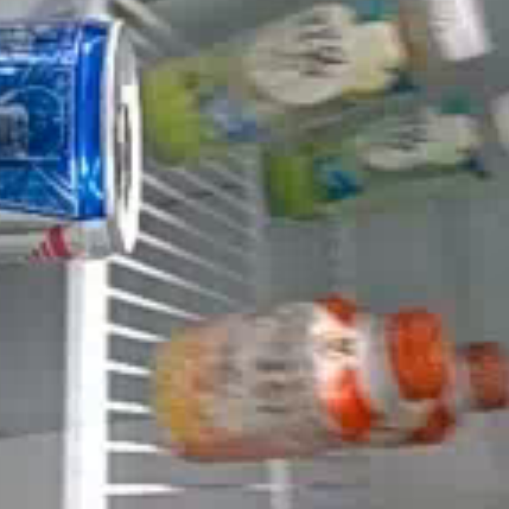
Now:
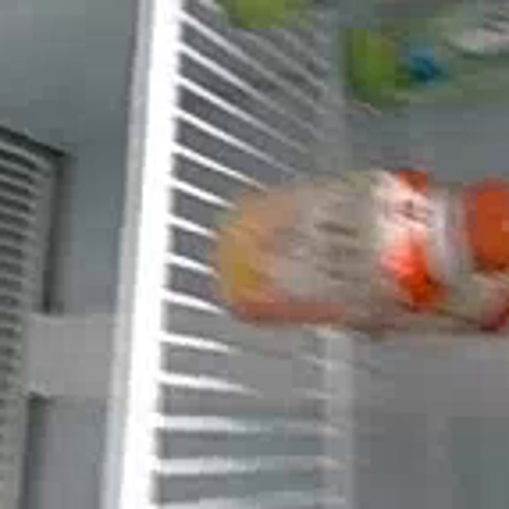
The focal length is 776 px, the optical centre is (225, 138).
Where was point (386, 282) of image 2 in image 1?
[322, 417]
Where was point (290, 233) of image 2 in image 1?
[225, 371]
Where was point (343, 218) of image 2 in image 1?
[276, 355]
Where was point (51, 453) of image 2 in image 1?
out of view
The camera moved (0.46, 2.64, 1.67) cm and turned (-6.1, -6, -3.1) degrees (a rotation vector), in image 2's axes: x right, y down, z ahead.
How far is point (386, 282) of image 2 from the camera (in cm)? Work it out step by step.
Match in image 1: (322, 417)
Lens distortion: small
Without the rotation = (322, 417) rotated by (6.1, 6, 3.1) degrees = (388, 338)
Shift in y = 338 - 282 = 56 px
Pixels from centre = 338 - 138 = 200 px
Depth = (focal length × move down - pixels from centre × move ahead) / shift = (776 × 2.64 - 200 × 1.67) / 56 = (2048.64 - 334) / 56 = 1714.64 / 56 = 30.6 cm
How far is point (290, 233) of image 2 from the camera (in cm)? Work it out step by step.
Match in image 1: (225, 371)
Lens distortion: small
Without the rotation = (225, 371) rotated by (6.1, 6, 3.1) degrees = (295, 286)
Shift in y = 286 - 233 = 53 px
Pixels from centre = 286 - 138 = 148 px
Depth = (focal length × move down - pixels from centre × move ahead) / shift = (776 × 2.64 - 148 × 1.67) / 53 = (2048.64 - 247.16) / 53 = 1801.48 / 53 = 34.0 cm
